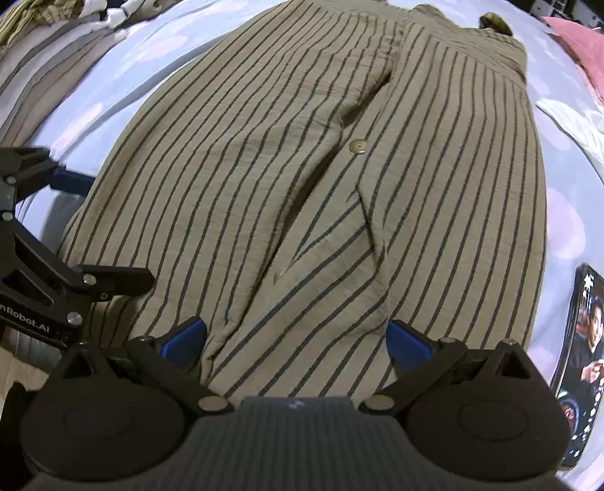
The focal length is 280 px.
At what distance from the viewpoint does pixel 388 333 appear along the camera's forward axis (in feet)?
0.386

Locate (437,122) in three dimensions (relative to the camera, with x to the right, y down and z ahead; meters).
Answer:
(0.096, -0.090, 0.165)

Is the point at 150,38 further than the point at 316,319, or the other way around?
the point at 150,38

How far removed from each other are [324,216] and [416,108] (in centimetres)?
11.0

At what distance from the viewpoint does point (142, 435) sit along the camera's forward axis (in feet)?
0.129

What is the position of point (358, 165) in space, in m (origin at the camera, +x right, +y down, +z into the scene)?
(0.033, -0.047, 0.149)

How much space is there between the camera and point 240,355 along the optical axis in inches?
4.66

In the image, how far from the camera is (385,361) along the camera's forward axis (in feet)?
0.388

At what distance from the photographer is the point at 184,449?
3.7 cm

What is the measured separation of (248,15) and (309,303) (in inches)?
12.40

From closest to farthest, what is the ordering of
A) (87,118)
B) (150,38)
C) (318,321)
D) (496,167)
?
(318,321), (496,167), (87,118), (150,38)

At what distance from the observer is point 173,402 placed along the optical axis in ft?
0.170

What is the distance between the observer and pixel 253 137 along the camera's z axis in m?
0.158

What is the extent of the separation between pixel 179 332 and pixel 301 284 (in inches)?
2.24

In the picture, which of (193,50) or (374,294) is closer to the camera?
(374,294)

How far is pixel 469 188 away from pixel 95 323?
0.233 meters

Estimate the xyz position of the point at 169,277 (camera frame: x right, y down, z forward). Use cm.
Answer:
(-6.7, 1.3, 13.7)

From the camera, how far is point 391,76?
18.7cm

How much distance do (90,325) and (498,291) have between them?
0.228 meters

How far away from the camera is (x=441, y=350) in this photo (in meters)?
0.077

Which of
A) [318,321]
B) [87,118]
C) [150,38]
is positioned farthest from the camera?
[150,38]

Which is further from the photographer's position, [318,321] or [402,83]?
[402,83]

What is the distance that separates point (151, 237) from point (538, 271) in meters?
0.229
